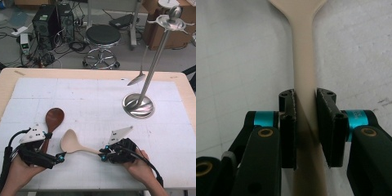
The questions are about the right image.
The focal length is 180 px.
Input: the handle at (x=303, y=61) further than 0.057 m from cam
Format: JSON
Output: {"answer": true}
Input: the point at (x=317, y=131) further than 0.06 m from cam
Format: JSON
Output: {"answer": true}
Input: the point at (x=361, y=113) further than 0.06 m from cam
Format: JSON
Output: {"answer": true}
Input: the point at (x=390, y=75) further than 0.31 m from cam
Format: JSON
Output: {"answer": false}
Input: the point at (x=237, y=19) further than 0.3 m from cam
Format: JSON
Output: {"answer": false}
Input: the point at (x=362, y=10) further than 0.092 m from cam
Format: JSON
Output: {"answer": true}
